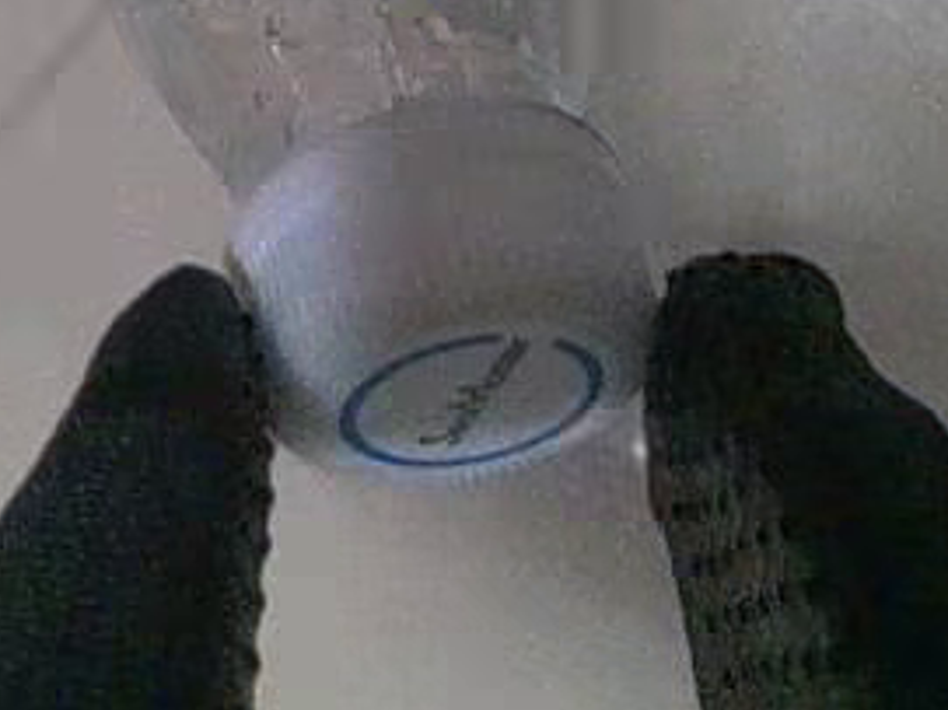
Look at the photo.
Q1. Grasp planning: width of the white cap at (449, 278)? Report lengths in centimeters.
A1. 2.8 cm

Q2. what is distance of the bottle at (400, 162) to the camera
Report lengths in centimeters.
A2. 9.7 cm

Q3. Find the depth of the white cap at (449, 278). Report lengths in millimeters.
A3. 93 mm

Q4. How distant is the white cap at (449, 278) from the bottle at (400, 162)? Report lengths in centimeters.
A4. 0.9 cm

